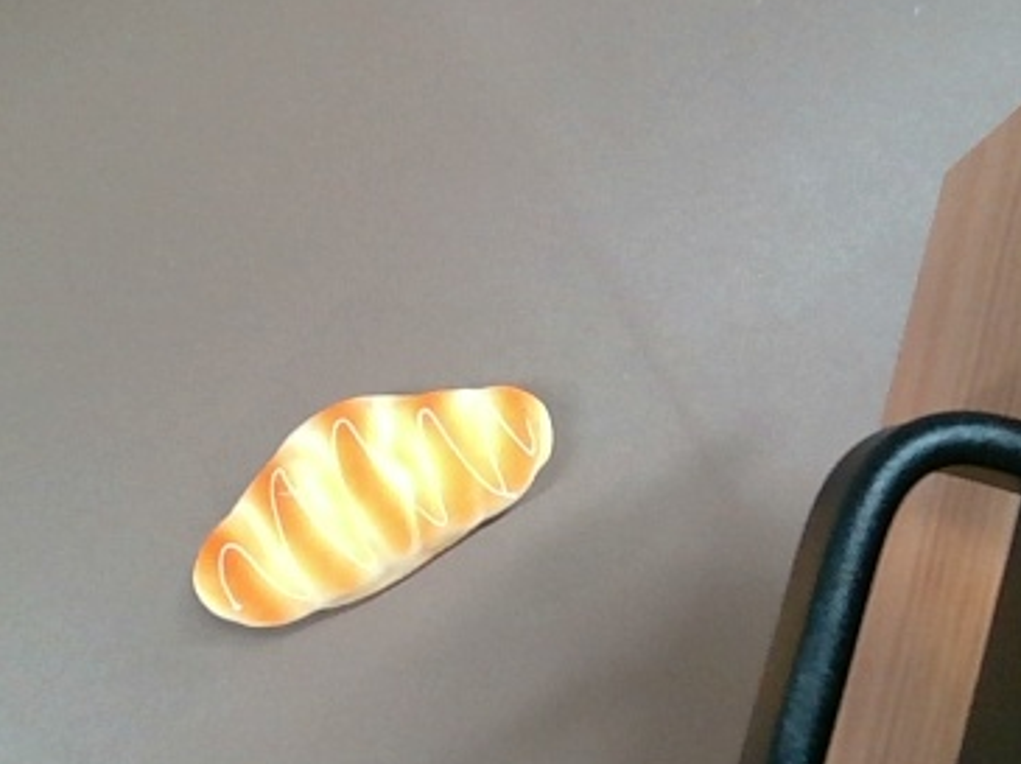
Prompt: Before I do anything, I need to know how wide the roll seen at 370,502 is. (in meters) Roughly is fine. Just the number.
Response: 0.07

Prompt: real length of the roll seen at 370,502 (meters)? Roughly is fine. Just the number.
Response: 0.14

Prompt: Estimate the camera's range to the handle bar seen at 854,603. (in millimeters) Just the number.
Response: 130

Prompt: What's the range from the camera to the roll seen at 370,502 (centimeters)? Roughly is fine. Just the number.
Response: 39

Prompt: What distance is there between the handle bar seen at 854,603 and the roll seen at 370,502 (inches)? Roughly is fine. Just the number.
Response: 11

